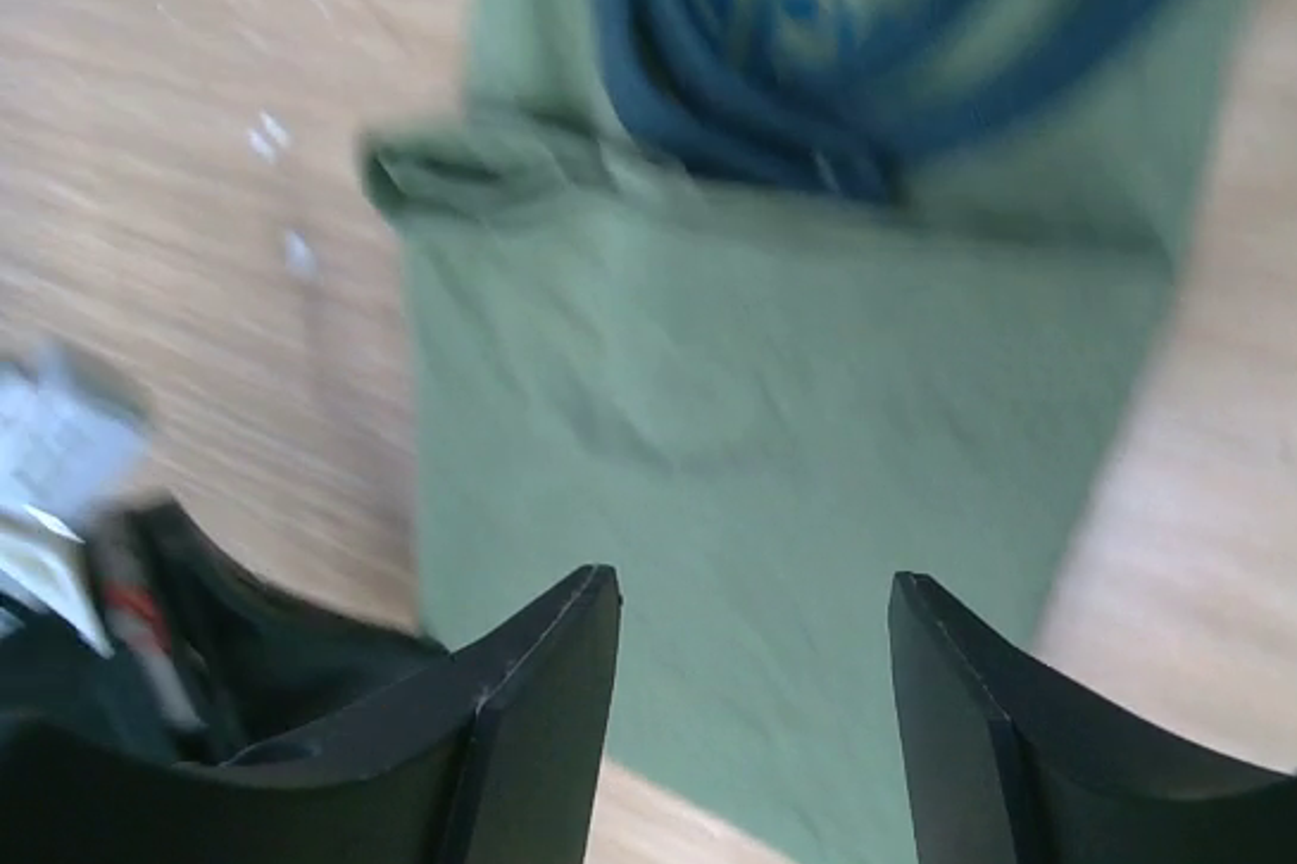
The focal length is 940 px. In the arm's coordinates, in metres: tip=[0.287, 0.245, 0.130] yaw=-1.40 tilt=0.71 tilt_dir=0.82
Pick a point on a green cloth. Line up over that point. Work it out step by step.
Green cloth: at (765, 403)
Spot straight below the gripper: (960, 419)
Offset right in the image ≈ -0.058 m
Offset up in the image ≈ -0.002 m
Image right, in the arm's axes = (cos(yaw), sin(yaw)) = (cos(-1.40), sin(-1.40)) = (0.170, -0.985)
Image up, in the arm's axes = (-sin(yaw), cos(yaw)) = (0.985, 0.170)
Move = offset right × image right + offset up × image up = -0.058 × (0.170, -0.985) + (-0.002) × (0.985, 0.170) = (-0.012, 0.057) m
Goal = tip + move = (0.287, 0.245) + (-0.012, 0.057) = (0.275, 0.302) m
Distance to move = √((-0.012)² + 0.057²) = 0.058 m
Already lined up (within 0.02 m)? 0.058 ≥ 0.02, so no
